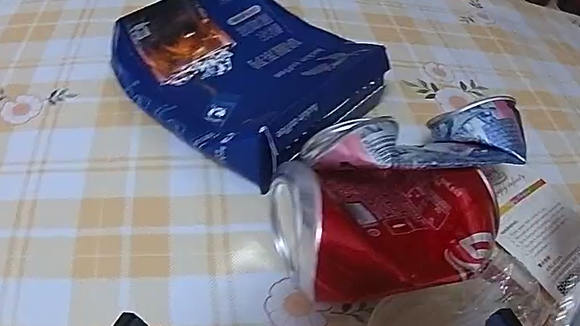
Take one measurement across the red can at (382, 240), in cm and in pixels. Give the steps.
True span ≈ 5.4 cm
Endpoints: (380, 299), (386, 169)
Span in pixels = √((386 − 380)² + (299 − 169)²) = 130 px
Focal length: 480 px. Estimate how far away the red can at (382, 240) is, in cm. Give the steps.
Distance = focal length × true span / span in pixels = 480 × 5.4 / 130 = 19.9 cm
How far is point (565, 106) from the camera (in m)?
0.380
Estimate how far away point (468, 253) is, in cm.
19.2
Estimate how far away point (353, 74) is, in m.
0.277
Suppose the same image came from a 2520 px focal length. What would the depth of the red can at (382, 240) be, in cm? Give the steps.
Distance = focal length × true span / span in pixels = 2520 × 5.4 / 130 = 104.7 cm
